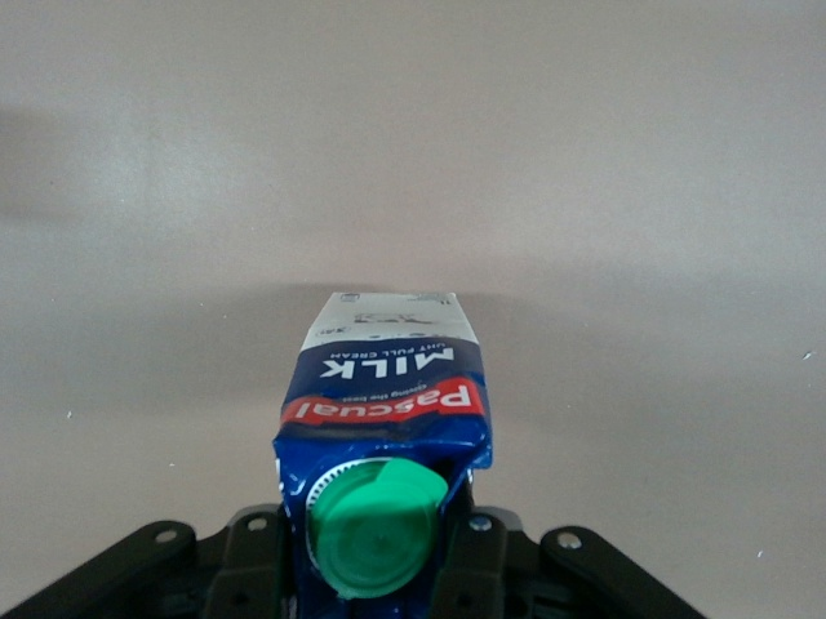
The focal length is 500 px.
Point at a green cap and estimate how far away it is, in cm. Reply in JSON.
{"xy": [374, 521], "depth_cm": 11.5}
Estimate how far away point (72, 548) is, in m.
0.391
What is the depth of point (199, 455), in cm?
38.6
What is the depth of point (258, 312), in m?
0.371
